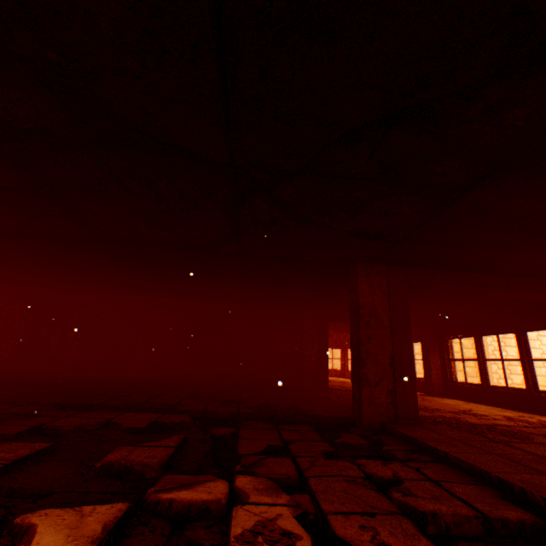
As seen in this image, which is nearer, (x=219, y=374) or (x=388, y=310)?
(x=388, y=310)

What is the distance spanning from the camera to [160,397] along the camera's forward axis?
5.35 m

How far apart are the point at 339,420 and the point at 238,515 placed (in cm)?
335

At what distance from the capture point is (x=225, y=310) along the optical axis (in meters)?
9.56

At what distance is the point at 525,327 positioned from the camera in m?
6.95

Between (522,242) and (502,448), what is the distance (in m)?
2.76

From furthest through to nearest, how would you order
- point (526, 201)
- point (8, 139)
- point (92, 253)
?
point (92, 253) → point (526, 201) → point (8, 139)

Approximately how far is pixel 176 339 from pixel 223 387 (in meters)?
2.50

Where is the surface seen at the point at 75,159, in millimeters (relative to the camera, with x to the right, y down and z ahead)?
(-2114, -1210, 2922)

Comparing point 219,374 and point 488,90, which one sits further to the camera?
point 219,374

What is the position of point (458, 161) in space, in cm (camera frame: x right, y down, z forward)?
(170, -102, 251)

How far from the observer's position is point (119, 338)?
8961 mm

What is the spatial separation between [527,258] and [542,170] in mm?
2609

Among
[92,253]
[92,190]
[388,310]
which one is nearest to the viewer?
[92,190]

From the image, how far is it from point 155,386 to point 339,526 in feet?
21.3

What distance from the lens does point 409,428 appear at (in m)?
3.92

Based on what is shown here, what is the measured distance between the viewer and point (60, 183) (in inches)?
132

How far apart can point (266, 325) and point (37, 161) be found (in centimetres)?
763

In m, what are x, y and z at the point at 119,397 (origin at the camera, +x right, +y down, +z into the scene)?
(-2.83, 2.29, 5.05)

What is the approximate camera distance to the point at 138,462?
222cm

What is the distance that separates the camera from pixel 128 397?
511 centimetres

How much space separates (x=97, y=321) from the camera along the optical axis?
29.7ft

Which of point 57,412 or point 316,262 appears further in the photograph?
point 316,262
